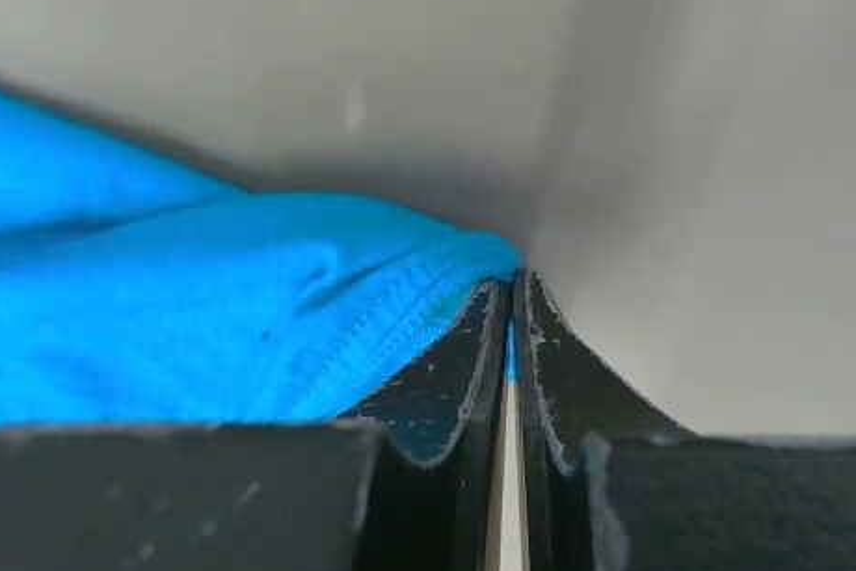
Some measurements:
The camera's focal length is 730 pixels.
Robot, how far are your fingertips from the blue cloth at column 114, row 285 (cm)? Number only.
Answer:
8.1
